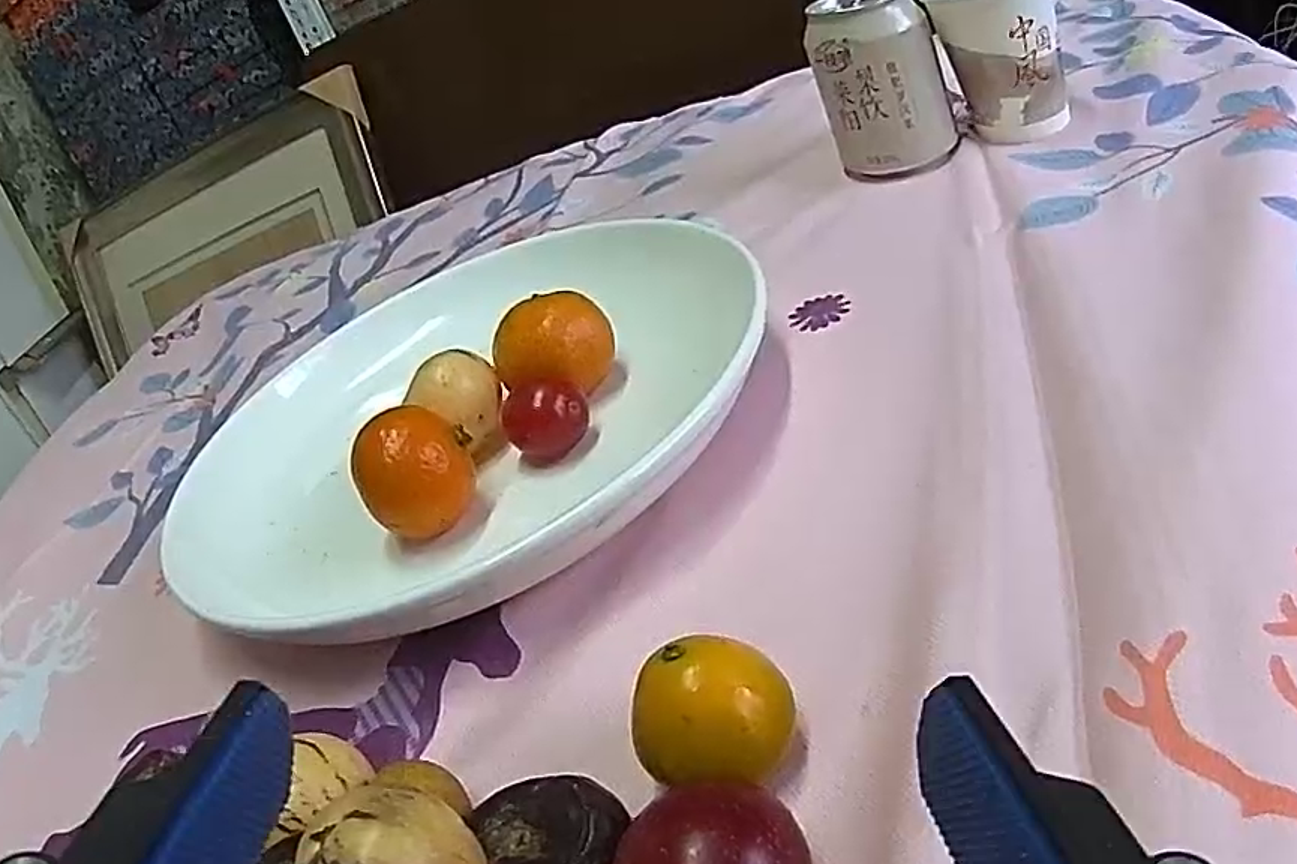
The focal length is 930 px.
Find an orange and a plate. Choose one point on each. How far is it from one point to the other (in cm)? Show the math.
Orange: pixel (548, 338), depth: about 33.7 cm
Plate: pixel (273, 548), depth: about 35.5 cm
Offset in the image plane: about 13.9 cm
Depth offset = 35.5 - 33.7 = 1.8 cm
Straight-line distance = sqrt(offset in the image plane^2 + depth offset^2) = sqrt(13.9^2 + 1.8^2) = 14.0 cm
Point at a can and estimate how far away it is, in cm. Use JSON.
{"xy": [865, 41], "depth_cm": 40.0}
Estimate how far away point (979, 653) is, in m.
0.199
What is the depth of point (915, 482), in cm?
25.9
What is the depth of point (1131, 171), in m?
0.342
